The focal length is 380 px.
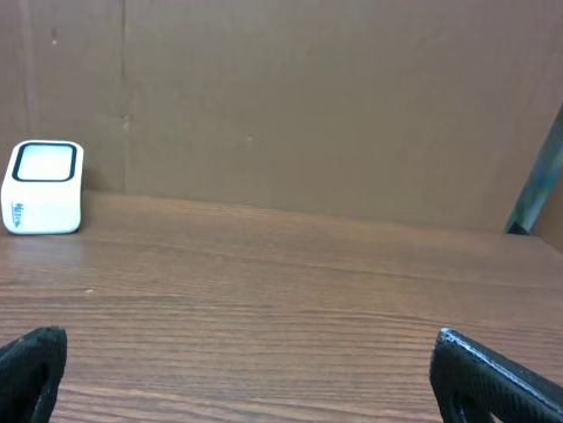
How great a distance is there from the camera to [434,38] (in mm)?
585

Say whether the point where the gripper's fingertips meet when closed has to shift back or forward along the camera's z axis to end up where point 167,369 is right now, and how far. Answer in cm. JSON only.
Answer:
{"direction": "forward", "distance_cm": 21.8}

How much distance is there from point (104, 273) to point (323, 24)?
1.490ft

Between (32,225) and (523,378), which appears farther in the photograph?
(32,225)

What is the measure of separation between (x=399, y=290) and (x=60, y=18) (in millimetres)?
596

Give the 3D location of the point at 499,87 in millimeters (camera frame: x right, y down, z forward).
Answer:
(338, -194, 625)

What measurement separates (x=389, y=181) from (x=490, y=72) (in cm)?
22.0

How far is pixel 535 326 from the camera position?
46.9cm

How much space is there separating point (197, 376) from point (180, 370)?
1.6 cm

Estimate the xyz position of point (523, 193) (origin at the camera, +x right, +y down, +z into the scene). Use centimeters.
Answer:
(42.8, -3.2, 71.6)

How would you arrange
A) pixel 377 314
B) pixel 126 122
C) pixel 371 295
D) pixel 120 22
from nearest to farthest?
1. pixel 377 314
2. pixel 371 295
3. pixel 120 22
4. pixel 126 122

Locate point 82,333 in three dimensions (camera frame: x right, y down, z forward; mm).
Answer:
(-182, 111, 331)

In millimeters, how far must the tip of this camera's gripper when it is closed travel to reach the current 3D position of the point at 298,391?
254

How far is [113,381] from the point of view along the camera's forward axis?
0.292 metres

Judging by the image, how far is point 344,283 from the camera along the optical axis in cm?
48.1

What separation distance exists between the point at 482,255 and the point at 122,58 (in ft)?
2.069

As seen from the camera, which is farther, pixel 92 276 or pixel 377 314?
pixel 377 314

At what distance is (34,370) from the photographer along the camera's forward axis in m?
0.078

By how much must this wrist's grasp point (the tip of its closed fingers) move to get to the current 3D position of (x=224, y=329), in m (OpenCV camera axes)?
(-0.047, 0.081, 0.275)

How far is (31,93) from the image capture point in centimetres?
54.8

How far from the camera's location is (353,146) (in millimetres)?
639

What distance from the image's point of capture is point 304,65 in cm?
57.9

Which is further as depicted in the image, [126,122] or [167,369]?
[126,122]

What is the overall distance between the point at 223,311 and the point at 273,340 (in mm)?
61

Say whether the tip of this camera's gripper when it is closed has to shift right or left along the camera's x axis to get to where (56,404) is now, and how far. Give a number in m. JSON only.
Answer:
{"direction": "left", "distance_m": 0.156}

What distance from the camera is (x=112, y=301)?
1.230ft

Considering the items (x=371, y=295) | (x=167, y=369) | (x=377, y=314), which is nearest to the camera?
(x=167, y=369)
